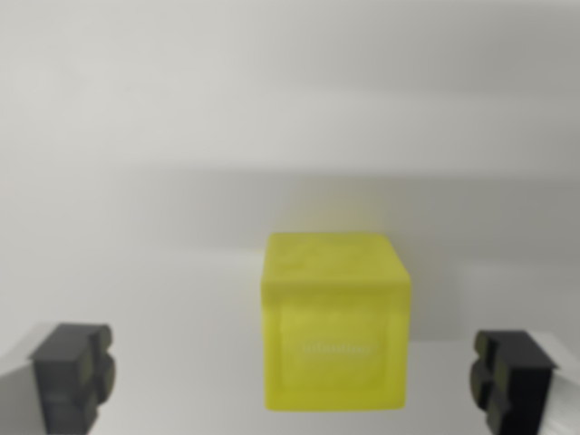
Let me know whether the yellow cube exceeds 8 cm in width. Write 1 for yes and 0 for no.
0
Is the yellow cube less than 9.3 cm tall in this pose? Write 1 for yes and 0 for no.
1
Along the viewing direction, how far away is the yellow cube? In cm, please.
I'd say 16.4 cm.
